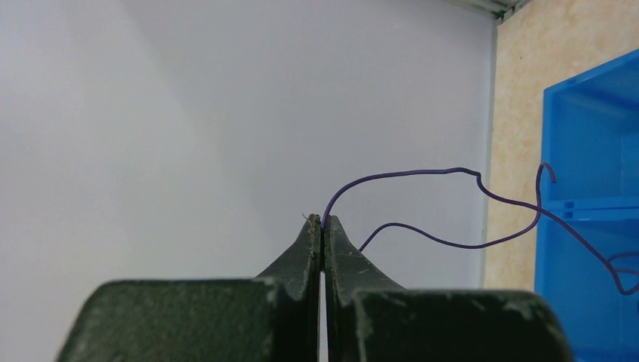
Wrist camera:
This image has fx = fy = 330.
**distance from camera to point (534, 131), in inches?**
21.2 in

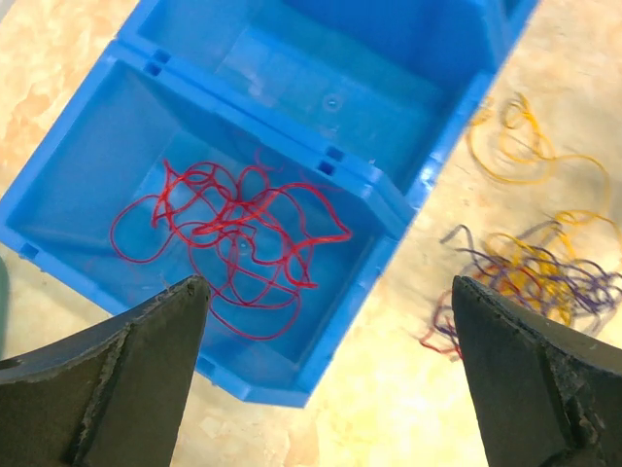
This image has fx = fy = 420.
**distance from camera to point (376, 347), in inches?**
13.9 in

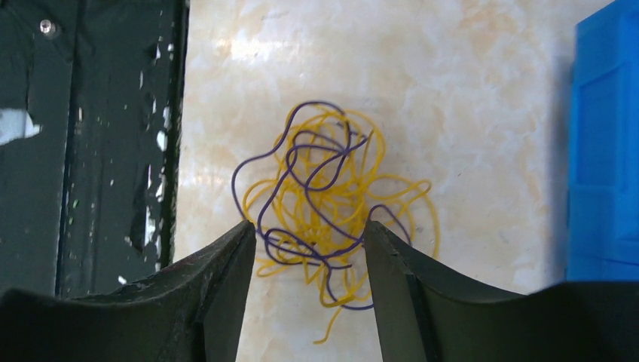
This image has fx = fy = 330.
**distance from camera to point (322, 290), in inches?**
8.8 in

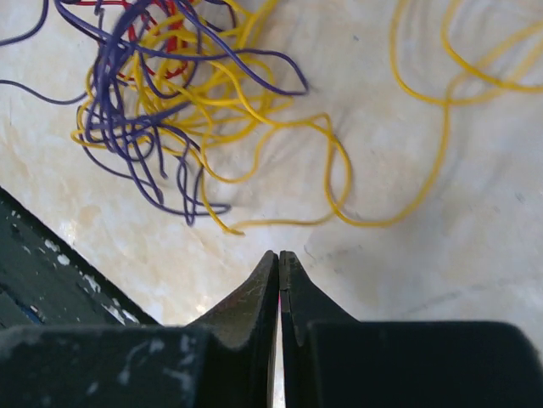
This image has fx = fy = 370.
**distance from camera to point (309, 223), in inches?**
6.8 in

